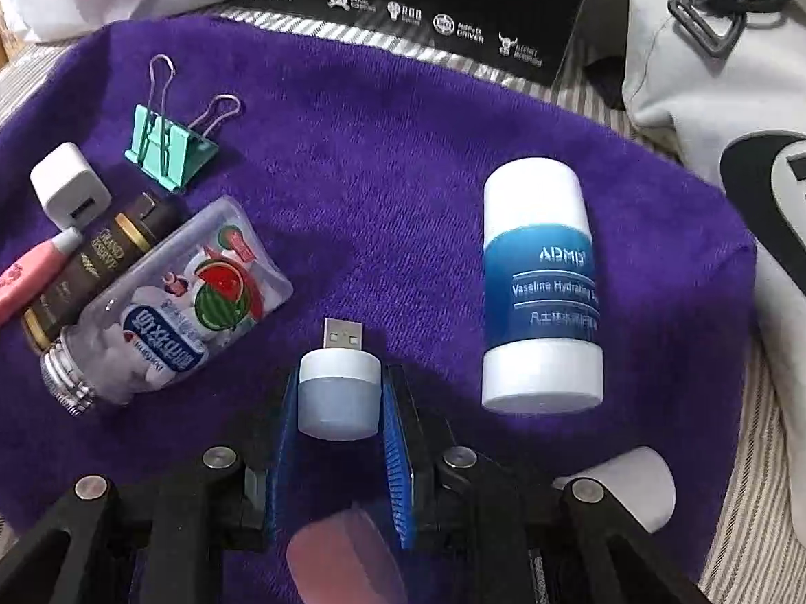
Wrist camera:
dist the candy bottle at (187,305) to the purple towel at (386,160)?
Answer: Roughly 95 millimetres.
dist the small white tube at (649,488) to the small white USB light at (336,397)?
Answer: Roughly 92 millimetres.
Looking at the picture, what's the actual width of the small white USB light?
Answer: Roughly 22 millimetres.
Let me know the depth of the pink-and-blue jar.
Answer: Roughly 87 millimetres.
